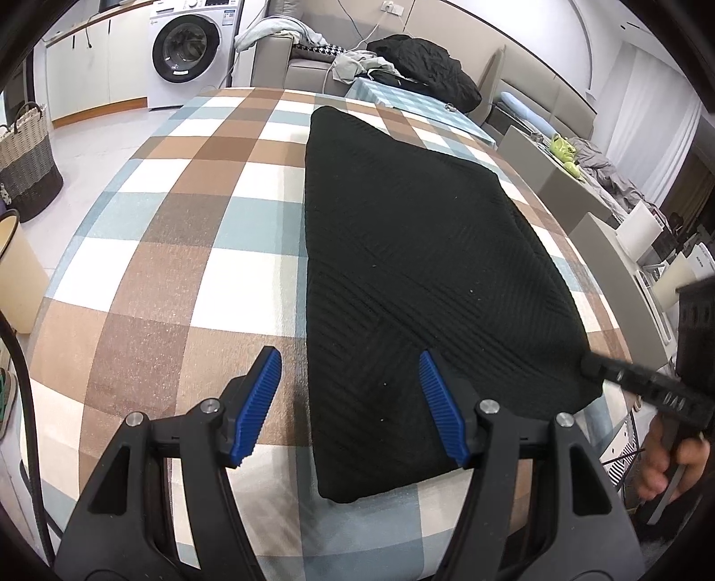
whats closer to the camera the spot at [489, 158] or the spot at [325, 300]
The spot at [325, 300] sits closer.
The spot at [487, 104] or the spot at [304, 198], which one's closer?
The spot at [304, 198] is the nearer one.
For this image, determine the depth of the spot at [547, 197]. Give it in cm.
Looks like 75.5 cm.
How far from the spot at [547, 197] is the spot at [140, 298]? Give it in cm.
About 108.3 cm, straight-line.
Depth ordering question: the spot at [446, 406] in front of the spot at [140, 298] relative to the camera? Reply YES or NO.
YES
